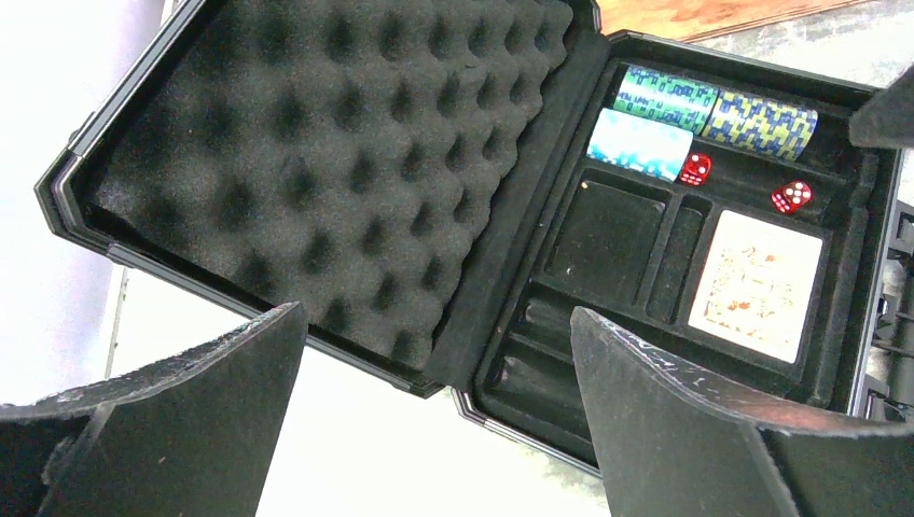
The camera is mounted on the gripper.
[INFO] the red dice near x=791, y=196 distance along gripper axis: 16 cm
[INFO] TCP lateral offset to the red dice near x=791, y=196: 24 cm to the right
